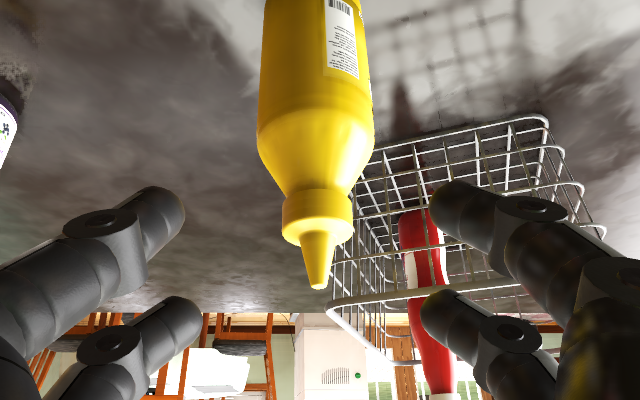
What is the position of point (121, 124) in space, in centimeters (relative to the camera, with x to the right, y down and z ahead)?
(-17.0, -6.5, 37.5)

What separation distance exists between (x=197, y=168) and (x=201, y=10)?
0.184 meters

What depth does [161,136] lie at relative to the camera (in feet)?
1.281

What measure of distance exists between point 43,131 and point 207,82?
0.537 feet

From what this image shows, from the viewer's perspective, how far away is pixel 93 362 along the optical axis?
0.364 feet

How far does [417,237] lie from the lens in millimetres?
485

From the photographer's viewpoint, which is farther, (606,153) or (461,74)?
(606,153)

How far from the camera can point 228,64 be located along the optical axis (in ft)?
1.051

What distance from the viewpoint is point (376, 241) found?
0.585m

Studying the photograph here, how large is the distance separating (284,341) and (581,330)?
472.8 centimetres

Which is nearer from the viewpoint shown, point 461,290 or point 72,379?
point 72,379

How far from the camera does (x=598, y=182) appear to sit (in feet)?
1.561

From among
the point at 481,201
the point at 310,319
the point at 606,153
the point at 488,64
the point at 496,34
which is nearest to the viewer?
the point at 481,201

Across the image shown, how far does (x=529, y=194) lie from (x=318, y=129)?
0.378 m

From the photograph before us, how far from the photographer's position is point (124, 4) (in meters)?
0.276

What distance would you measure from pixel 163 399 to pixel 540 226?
2498mm

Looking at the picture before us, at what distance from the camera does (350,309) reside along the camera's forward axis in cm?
42.3

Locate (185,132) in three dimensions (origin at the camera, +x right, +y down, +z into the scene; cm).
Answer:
(-11.9, -6.0, 38.6)

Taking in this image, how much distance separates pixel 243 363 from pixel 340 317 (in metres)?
2.979

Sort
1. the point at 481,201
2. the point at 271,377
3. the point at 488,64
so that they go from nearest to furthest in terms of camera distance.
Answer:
the point at 481,201, the point at 488,64, the point at 271,377

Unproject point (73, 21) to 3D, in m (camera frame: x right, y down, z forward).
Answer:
(-0.161, -0.116, 0.286)

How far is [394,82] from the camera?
1.115ft
